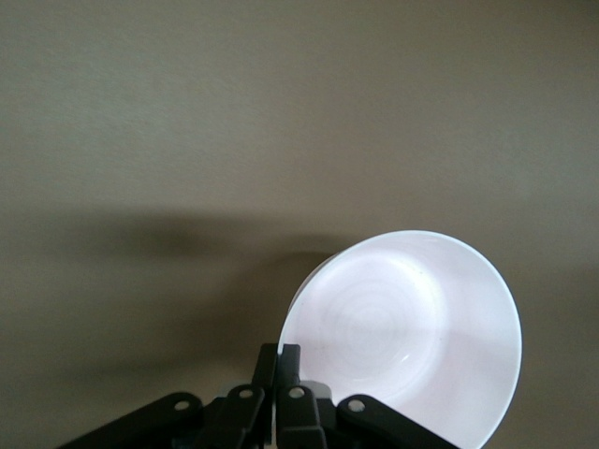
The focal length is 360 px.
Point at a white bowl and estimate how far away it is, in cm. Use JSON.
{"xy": [406, 322], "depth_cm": 19.9}
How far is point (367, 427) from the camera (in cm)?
10.0
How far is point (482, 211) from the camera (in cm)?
32.4
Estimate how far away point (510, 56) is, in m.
0.31
